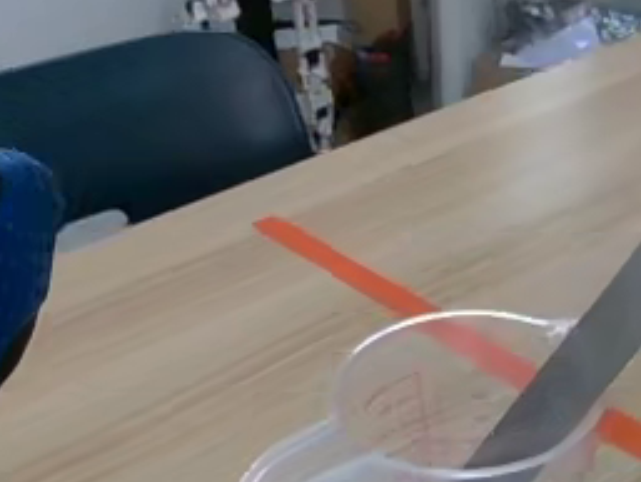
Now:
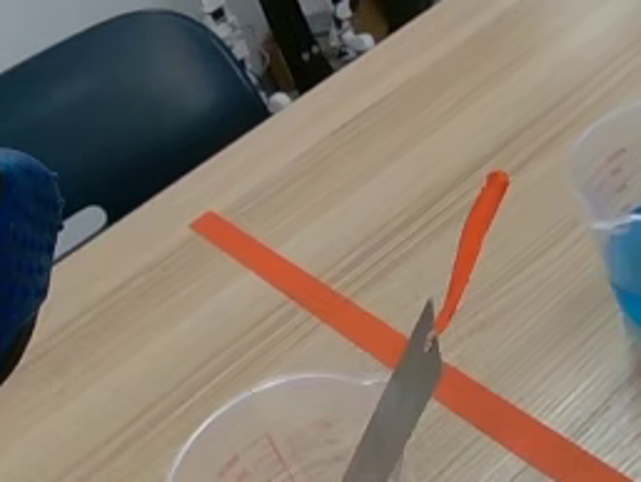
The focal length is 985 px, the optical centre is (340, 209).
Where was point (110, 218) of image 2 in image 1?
[136, 224]
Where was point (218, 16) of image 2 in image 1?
hidden
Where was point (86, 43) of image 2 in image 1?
[153, 47]
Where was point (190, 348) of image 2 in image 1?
[261, 327]
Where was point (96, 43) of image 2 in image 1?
[164, 49]
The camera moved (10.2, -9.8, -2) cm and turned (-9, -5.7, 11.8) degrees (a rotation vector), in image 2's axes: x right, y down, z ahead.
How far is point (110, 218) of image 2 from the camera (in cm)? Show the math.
Same point in image 1: (136, 224)
Lens distortion: small
Without the rotation = (136, 224) rotated by (9, 5.7, -11.8) degrees = (226, 102)
Parallax in x = 226 − 110 = 116 px
Pixels from centre = 226 − 340 = -114 px
Depth = (focal length × move right − pixels from centre × move ahead) / parallax = (985 × 10.2 − (-114) × (-2)) / 116 = (10047 − 228) / 116 = 9819 / 116 = 84.6 cm
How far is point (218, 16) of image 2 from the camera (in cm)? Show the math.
Same point in image 1: hidden, so can't triangulate
Depth ≈ 201.3 cm
